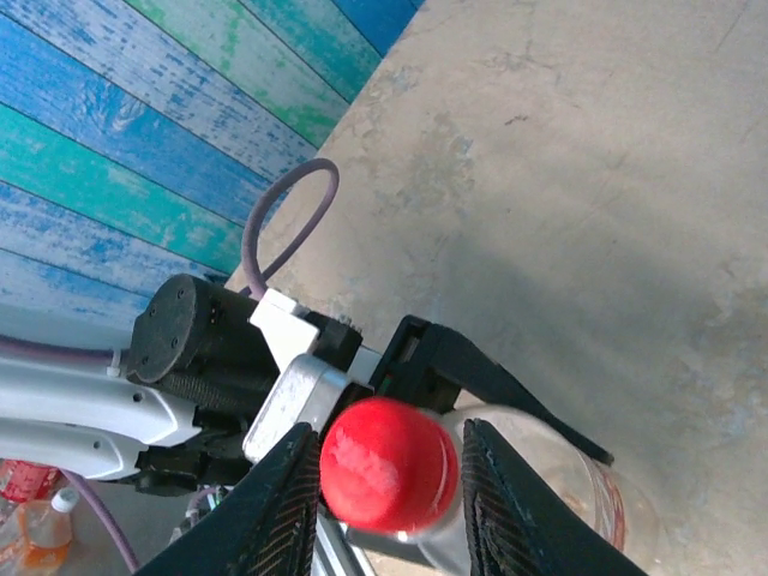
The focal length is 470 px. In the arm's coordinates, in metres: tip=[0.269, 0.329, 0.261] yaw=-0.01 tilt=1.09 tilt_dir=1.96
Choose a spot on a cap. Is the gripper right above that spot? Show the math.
Cap: pixel (387, 465)
Where the gripper would land: (444, 455)
Error right in the image ≈ -0.010 m
Error up in the image ≈ -0.002 m
Image right, in the arm's axes = (cos(yaw), sin(yaw)) = (cos(-0.01), sin(-0.01)) = (1.000, -0.010)
Image up, in the arm's axes = (-sin(yaw), cos(yaw)) = (0.010, 1.000)
Move = error right × image right + error up × image up = -0.010 × (1.000, -0.010) + (-0.002) × (0.010, 1.000) = (-0.010, -0.002) m
Target = tip + move = (0.269, 0.329) + (-0.010, -0.002) = (0.259, 0.327) m
Distance to move = √((-0.010)² + (-0.002)²) = 0.010 m
Lined up (within 0.02 m)? 0.010 < 0.02, so yes
